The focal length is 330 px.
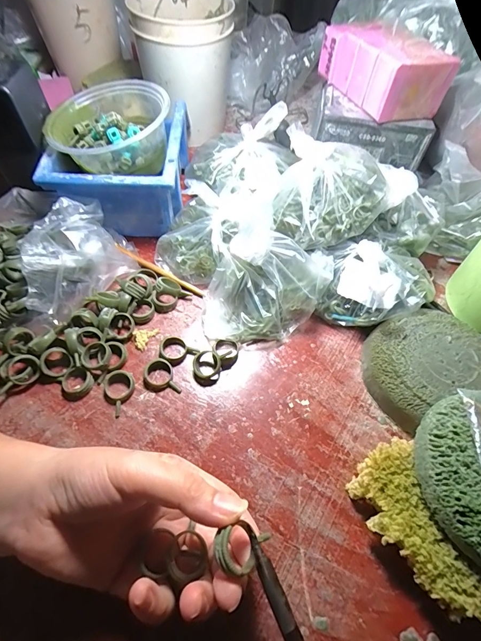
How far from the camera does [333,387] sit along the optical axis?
0.279 metres

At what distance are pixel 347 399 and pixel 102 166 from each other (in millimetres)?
307

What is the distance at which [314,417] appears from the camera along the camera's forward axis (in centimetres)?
26.6

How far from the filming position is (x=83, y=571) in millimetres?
181

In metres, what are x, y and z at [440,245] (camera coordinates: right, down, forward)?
(0.214, -0.080, 0.351)

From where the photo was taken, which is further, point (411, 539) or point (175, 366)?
point (175, 366)

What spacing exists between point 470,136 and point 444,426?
29.9cm

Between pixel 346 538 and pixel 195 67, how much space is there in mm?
467

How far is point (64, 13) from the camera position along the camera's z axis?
39.2 centimetres

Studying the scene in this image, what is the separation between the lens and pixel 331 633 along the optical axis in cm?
20.1

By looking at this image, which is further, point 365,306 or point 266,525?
point 365,306

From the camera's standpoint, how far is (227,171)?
34.2 cm

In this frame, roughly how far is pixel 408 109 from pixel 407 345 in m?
0.235

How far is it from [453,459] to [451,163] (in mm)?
293

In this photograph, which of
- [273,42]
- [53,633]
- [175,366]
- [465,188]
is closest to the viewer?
[53,633]

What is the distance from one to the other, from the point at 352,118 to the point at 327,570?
387 mm

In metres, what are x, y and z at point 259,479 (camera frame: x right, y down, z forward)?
(0.014, 0.117, 0.241)

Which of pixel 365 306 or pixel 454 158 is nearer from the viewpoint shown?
pixel 365 306

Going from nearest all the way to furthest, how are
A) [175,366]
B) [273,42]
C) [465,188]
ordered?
[175,366]
[465,188]
[273,42]

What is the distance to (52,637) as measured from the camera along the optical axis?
0.192m

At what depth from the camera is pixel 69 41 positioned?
1.443ft

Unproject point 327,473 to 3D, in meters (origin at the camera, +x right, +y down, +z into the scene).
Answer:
(0.065, 0.114, 0.245)

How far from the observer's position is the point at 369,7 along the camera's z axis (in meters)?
0.382
